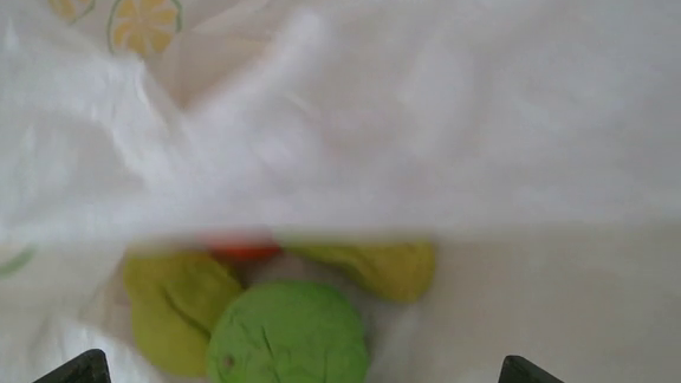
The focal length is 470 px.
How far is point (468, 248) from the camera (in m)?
0.23
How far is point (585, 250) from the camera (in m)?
0.20
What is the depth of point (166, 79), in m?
0.53
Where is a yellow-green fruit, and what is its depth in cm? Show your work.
Pixel: (180, 293)
Edges: (180, 253), (190, 375)
Span in the image = sqrt((190 - 180)^2 + (375 - 253)^2) = 122 px
Actual span: about 6.6 cm
Distance = focal length * actual span / span in the image = 470 * 6.6 / 122 = 25.4 cm
